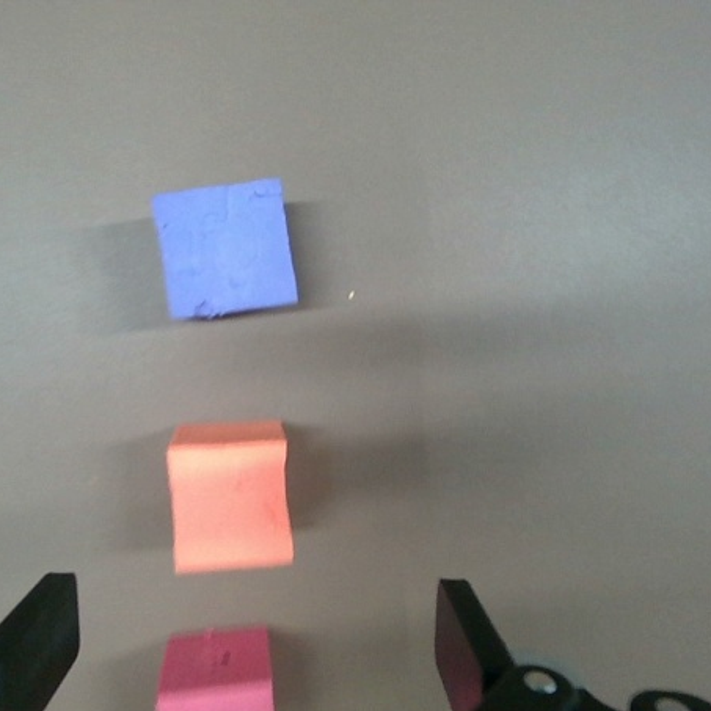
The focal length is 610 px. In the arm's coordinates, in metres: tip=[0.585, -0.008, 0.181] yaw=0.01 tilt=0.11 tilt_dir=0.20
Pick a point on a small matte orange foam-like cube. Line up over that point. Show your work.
Small matte orange foam-like cube: at (226, 466)
Spot straight below the gripper: (247, 491)
Gap right in the picture ≈ -0.010 m
Gap up in the picture ≈ 0.012 m
Picture right, in the arm's axes = (cos(yaw), sin(yaw)) = (cos(0.01), sin(0.01)) = (1.000, 0.010)
Picture up, in the arm's axes = (-sin(yaw), cos(yaw)) = (-0.010, 1.000)
Move = gap right × picture right + gap up × picture up = -0.010 × (1.000, 0.010) + 0.012 × (-0.010, 1.000) = (-0.010, 0.012) m
Goal = tip + move = (0.585, -0.008) + (-0.010, 0.012) = (0.575, 0.004) m
Distance to move = √((-0.010)² + 0.012²) = 0.016 m
Lined up already (within 0.02 m)? 0.016 < 0.02, so yes
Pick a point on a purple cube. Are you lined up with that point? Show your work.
Purple cube: at (223, 234)
Spot straight below the gripper: (247, 491)
Gap right in the picture ≈ -0.009 m
Gap up in the picture ≈ 0.124 m
Picture right, in the arm's axes = (cos(yaw), sin(yaw)) = (cos(0.01), sin(0.01)) = (1.000, 0.010)
Picture up, in the arm's axes = (-sin(yaw), cos(yaw)) = (-0.010, 1.000)
Move = gap right × picture right + gap up × picture up = -0.009 × (1.000, 0.010) + 0.124 × (-0.010, 1.000) = (-0.010, 0.124) m
Goal = tip + move = (0.585, -0.008) + (-0.010, 0.124) = (0.575, 0.116) m
Distance to move = √((-0.010)² + 0.124²) = 0.124 m
Lined up (within 0.02 m)? 0.124 ≥ 0.02, so no
